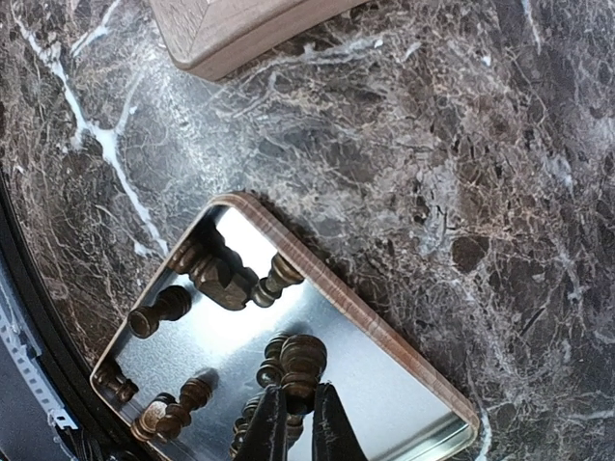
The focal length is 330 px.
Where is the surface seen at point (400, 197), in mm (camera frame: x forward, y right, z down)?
(125, 36, -13)

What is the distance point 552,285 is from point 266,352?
13.4 centimetres

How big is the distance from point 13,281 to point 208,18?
0.799ft

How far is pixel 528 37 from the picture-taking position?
0.10 m

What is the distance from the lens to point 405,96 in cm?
11.7

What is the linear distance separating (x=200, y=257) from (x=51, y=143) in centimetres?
12.9

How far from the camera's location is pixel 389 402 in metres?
0.14

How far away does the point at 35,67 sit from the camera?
0.15 metres

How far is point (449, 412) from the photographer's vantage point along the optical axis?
13.9 centimetres

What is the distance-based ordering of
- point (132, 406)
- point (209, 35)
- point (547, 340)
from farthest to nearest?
1. point (132, 406)
2. point (547, 340)
3. point (209, 35)

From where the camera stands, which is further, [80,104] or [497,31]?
[80,104]

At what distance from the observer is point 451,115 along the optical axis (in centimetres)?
11.5

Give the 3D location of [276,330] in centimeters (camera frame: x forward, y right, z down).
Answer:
(14.6, -1.4, 4.6)

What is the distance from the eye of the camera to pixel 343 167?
0.418 feet

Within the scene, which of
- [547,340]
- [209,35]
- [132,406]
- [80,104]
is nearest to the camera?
[209,35]

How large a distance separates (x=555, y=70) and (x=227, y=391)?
0.727ft

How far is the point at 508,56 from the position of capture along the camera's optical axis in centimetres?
10.5

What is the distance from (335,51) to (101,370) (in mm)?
215

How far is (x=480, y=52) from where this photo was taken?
0.352 feet

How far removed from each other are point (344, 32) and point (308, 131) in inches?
1.74

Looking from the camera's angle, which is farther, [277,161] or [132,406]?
[132,406]

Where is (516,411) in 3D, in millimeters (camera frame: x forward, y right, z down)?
(134, 111, 95)
